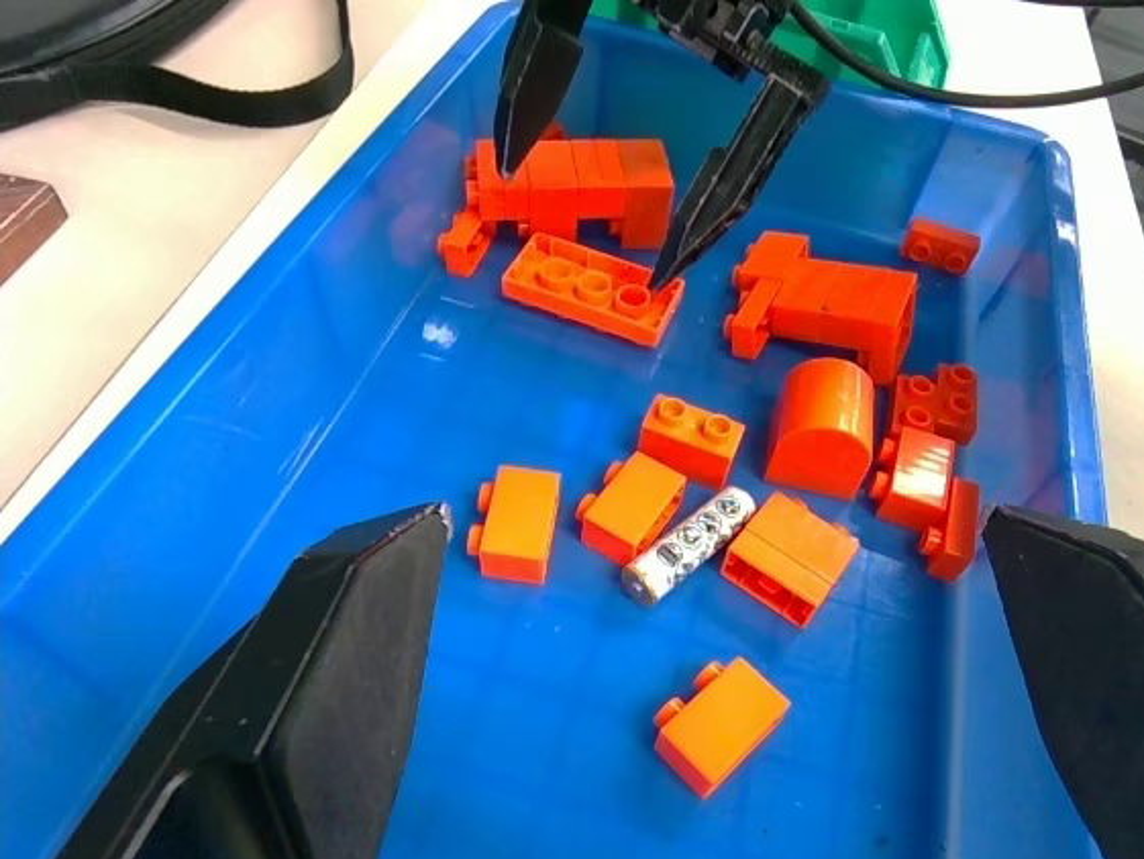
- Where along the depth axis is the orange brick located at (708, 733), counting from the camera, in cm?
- 19.4 centimetres
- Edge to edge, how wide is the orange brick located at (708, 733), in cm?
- 1.8 centimetres
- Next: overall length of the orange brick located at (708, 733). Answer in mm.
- 32 millimetres
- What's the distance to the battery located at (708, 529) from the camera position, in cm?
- 22.9 centimetres
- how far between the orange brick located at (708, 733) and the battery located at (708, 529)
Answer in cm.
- 5.9 centimetres
